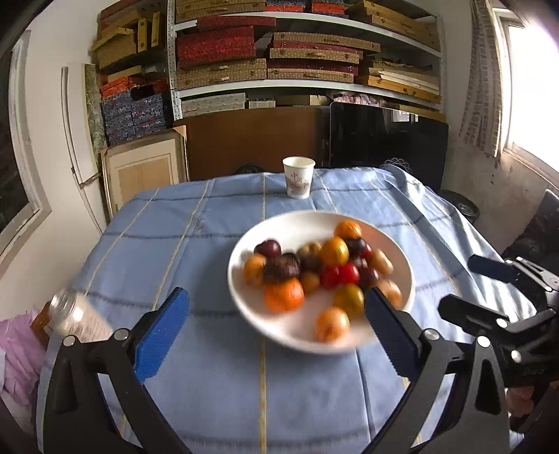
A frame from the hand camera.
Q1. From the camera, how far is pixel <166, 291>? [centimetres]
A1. About 28.5 centimetres from the camera.

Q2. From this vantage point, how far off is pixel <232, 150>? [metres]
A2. 1.216 metres.

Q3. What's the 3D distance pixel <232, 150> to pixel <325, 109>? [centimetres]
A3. Best guess: 62.0 centimetres.

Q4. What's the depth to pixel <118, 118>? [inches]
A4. I'd estimate 41.2 inches.

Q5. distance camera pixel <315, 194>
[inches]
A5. 20.3 inches from the camera.

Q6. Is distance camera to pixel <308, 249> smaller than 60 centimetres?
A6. Yes

